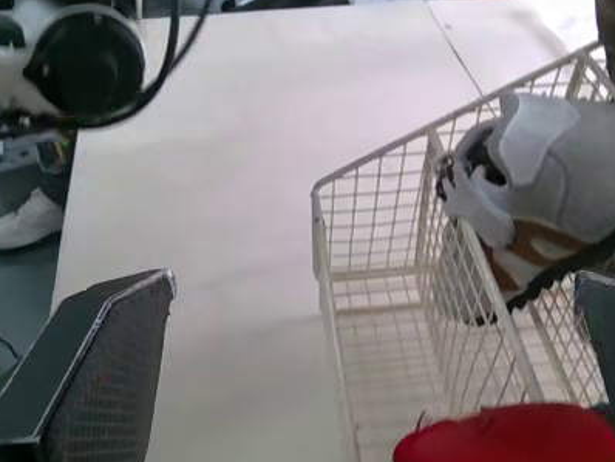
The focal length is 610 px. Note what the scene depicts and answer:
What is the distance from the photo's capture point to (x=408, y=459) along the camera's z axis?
6.12 inches

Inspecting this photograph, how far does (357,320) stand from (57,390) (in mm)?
348

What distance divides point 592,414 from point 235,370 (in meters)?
0.261

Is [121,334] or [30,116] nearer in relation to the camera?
[121,334]

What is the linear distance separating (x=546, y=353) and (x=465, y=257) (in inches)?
5.81

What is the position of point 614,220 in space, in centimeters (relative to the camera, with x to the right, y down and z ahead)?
(11.0, -0.4, 21.1)

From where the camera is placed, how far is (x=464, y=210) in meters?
0.251

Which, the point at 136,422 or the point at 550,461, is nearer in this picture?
the point at 136,422

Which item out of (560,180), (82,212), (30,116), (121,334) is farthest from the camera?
(82,212)

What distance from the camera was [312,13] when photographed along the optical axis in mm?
704

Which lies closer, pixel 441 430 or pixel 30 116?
pixel 441 430

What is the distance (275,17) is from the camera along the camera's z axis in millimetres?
698

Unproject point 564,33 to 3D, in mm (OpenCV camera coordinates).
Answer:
(287, -221, 672)

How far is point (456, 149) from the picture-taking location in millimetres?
267

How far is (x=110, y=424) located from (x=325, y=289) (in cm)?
29.3

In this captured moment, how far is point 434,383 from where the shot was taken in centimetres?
36.9

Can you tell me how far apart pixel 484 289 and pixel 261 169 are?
0.281 metres

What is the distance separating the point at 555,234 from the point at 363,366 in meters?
0.182

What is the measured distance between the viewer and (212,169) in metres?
0.514

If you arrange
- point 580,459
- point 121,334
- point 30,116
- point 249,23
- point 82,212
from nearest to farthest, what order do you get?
point 121,334, point 580,459, point 30,116, point 82,212, point 249,23

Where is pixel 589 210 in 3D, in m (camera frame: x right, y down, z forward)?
(0.100, -0.007, 0.211)

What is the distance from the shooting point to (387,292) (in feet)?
1.346

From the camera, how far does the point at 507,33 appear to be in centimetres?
67.0
